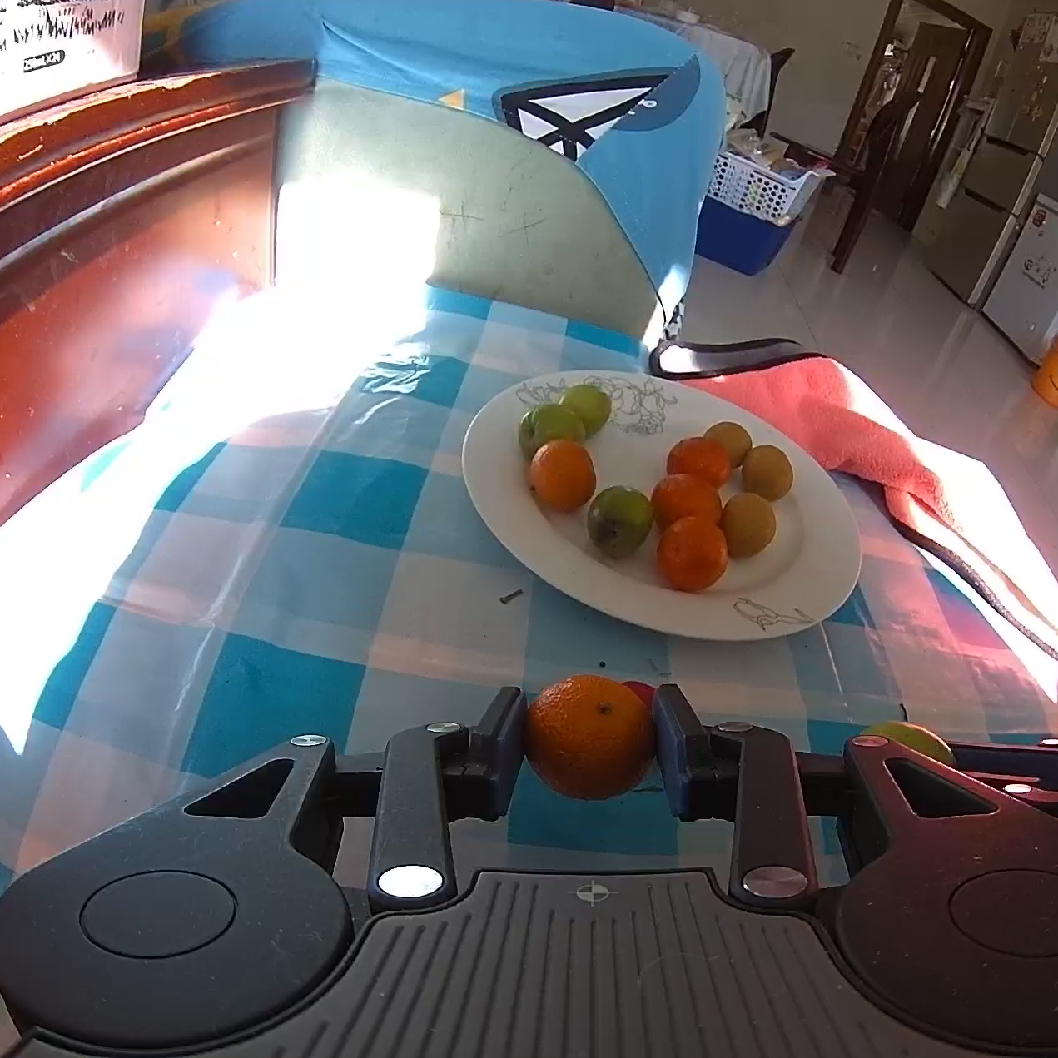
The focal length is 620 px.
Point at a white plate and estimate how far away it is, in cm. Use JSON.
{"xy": [785, 590], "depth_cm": 27.0}
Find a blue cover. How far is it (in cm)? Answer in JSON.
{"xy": [526, 60], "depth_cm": 31.0}
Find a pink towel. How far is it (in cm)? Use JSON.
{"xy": [942, 496], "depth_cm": 33.1}
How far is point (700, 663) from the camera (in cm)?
24.5
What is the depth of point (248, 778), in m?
0.081
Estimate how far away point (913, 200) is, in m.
3.455
